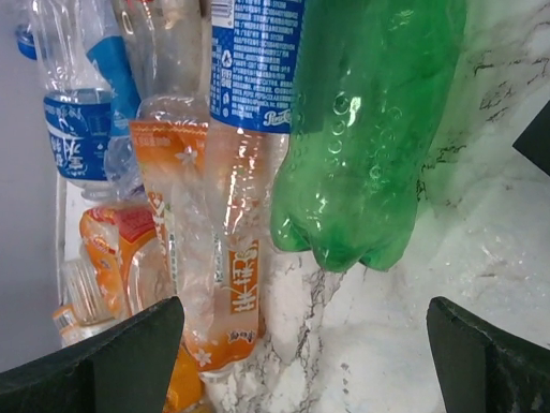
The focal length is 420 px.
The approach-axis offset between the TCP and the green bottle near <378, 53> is 0.060 meters.
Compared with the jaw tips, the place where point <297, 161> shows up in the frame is higher.
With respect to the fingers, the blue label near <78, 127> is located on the left.
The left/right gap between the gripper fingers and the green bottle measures 0.026 meters to the right.
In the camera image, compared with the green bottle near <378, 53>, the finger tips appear lower.
